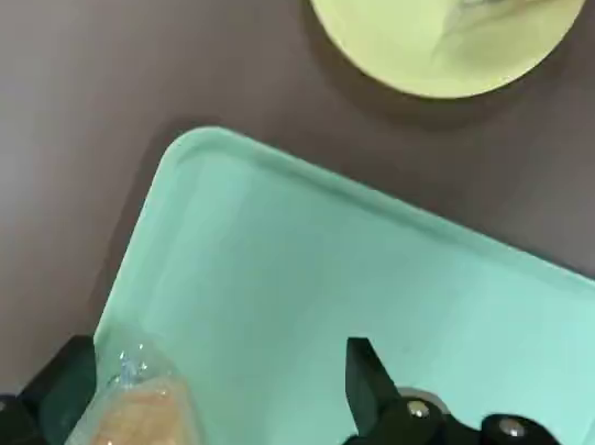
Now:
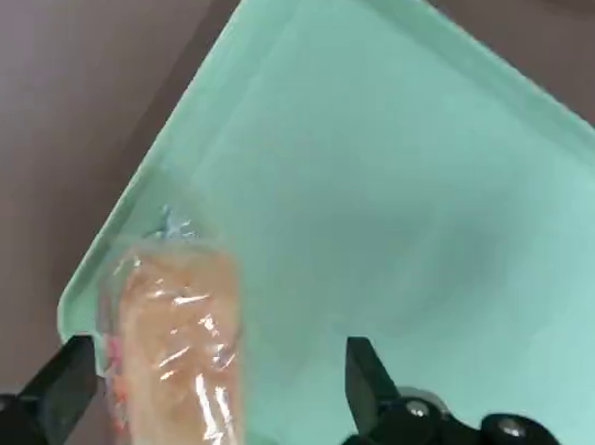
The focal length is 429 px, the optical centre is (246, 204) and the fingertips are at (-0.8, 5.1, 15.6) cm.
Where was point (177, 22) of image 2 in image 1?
[107, 208]
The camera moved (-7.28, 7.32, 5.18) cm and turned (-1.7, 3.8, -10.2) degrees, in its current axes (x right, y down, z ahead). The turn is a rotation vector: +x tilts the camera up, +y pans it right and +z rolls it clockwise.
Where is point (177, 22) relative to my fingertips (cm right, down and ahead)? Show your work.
In image 1: (107, 208)
Lens distortion: small
Corrected for the turn = (107, 208) rotated by (1.7, -3.8, 10.2) degrees = (77, 167)
Parallax in y = 167 - 22 = 145 px
Pixels from centre = 167 - 204 = -37 px
Depth = (focal length * move down - pixels from centre * move ahead) / parallax = (429 * 7.32 - (-37) * 5.18) / 145 = (3140.28 - (-191.66)) / 145 = 3331.94 / 145 = 23.0 cm
Right of the camera = (x - centre x) * depth / focal length = (177 - 246) * 23.0 / 429 = -3.7 cm
Down from the camera = (y - centre y) * depth / focal length = (22 - 204) * 23.0 / 429 = -9.8 cm
Offset = (right, down, depth) - fingertips = (-3.7, -9.8, 23.0) - (-0.8, 5.1, 15.6) = (-2.9, -14.9, 7.4) cm
Between the fingers? no
